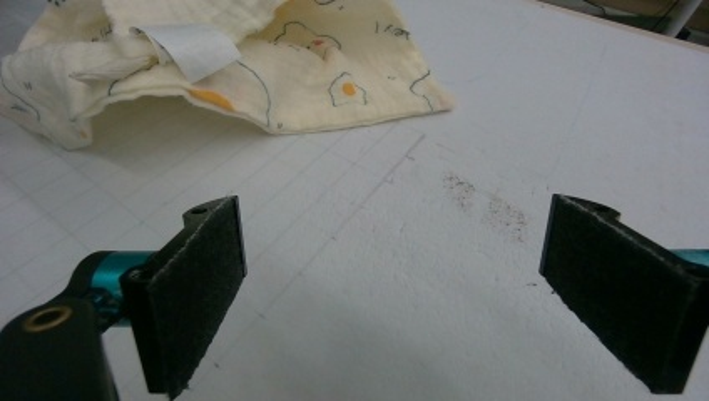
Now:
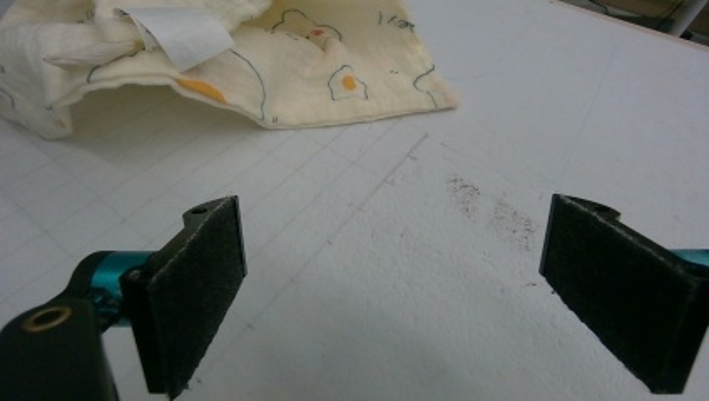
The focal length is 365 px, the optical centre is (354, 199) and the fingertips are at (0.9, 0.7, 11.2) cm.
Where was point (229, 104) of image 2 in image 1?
[237, 112]
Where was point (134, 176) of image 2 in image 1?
[150, 181]
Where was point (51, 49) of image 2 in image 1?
[74, 66]
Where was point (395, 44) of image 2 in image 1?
[392, 51]
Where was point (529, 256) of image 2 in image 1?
[522, 247]
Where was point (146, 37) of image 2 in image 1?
[160, 52]
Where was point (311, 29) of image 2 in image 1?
[312, 39]
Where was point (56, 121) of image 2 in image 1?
[78, 132]
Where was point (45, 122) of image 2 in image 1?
[68, 134]
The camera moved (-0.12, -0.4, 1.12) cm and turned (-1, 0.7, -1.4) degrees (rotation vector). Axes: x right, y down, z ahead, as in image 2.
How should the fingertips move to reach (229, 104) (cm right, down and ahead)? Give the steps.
Same point in image 1: (237, 112)
Lens distortion: small
Without the rotation = (237, 112) rotated by (1, -0.7, 1.4) degrees = (234, 102)
Parallax in x = 234 - 229 = 5 px, too small to triangulate
Depth ≈ 17.9 cm
Right of the camera = (x - centre x) * depth / focal length = (229 - 354) * 17.9 / 365 = -6.1 cm
Down from the camera = (y - centre y) * depth / focal length = (104 - 199) * 17.9 / 365 = -4.7 cm
From the fingertips = (right, down, depth) - fingertips = (-6.1, -4.7, 17.9) - (0.9, 0.7, 11.2) = (-7.0, -5.4, 6.7) cm
Would closing now pinch that exact spot? no
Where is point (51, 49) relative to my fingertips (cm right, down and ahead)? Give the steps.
Same point in image 1: (74, 66)
Lens distortion: small, but the shift is too small to rely on once the turn is undone
Depth ≈ 15.9 cm
Right of the camera = (x - centre x) * depth / focal length = (51 - 354) * 15.9 / 365 = -13.2 cm
Down from the camera = (y - centre y) * depth / focal length = (49 - 199) * 15.9 / 365 = -6.5 cm
From the fingertips = (right, down, depth) - fingertips = (-13.2, -6.5, 15.9) - (0.9, 0.7, 11.2) = (-14.1, -7.2, 4.7) cm
Would closing now pinch that exact spot? no
